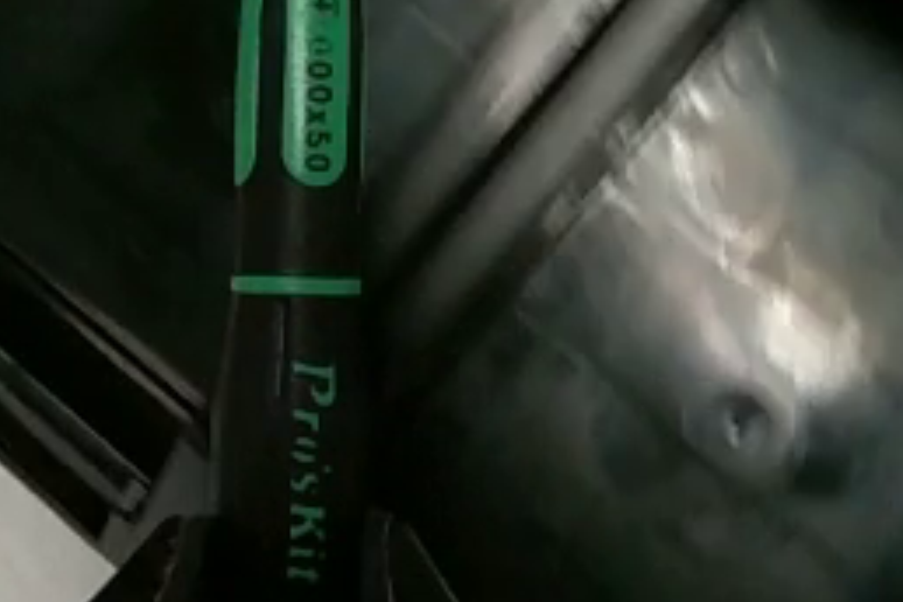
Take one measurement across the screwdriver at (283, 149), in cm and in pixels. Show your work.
Physical size ≈ 1.3 cm
Endpoints: (237, 148), (363, 153)
Apparent size = √((363 − 237)² + (153 − 148)²) = 126 px
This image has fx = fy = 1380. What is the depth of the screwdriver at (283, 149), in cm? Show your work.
Distance from the camera = focal length × physical size ÷ apparent size = 1380 × 1.3 ÷ 126 = 14.2 cm
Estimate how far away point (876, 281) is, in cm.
25.4
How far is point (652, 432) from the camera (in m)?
0.262
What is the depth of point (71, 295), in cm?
27.6
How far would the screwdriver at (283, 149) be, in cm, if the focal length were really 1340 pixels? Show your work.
Distance from the camera = focal length × physical size ÷ apparent size = 1340 × 1.3 ÷ 126 = 13.8 cm
